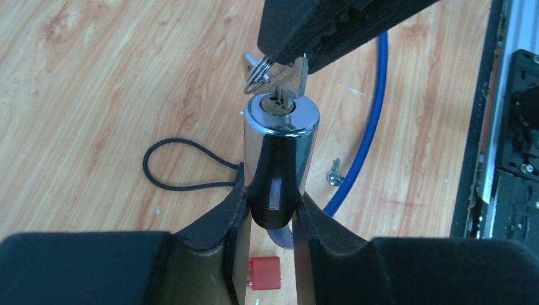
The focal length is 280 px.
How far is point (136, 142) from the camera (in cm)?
32.0
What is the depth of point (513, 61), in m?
0.419
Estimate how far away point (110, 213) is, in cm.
30.1
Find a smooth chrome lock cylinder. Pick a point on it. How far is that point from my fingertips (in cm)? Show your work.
Where the fingertips would meet: pixel (273, 189), depth ≈ 14.9 cm
Smooth chrome lock cylinder: pixel (281, 128), depth ≈ 8.4 cm
Ahead = object depth - fingertip depth = 8.4 - 14.9 = -6.5 cm
Right of the fingertips ≈ 0.3 cm
Down from the fingertips ≈ -2.7 cm
Distance = √(ahead² + right² + down²) = √((-6.5)² + 0.3² + (-2.7)²) = 7.0 cm
